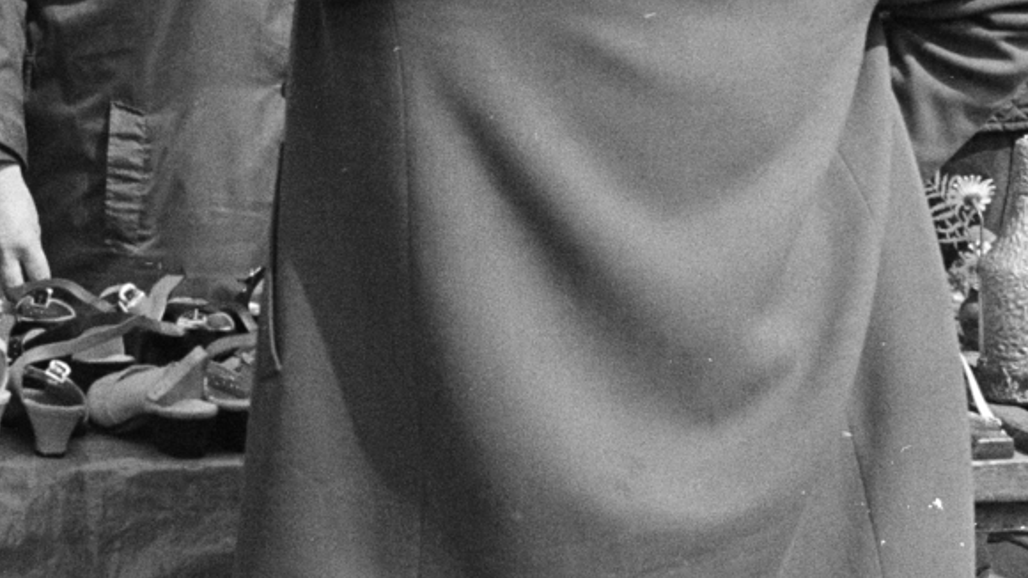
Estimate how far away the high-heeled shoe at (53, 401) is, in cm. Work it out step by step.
Edge pixels: (27, 358), (60, 455)
Real span across the view ≈ 11.6 cm
Span in pixels = √((60 − 27)² + (455 − 358)²) = 102 px
Focal length ≈ 3290 px
Distance from the camera = focal length × real span / span in pixels = 3290 × 11.6 / 102 = 374.2 cm
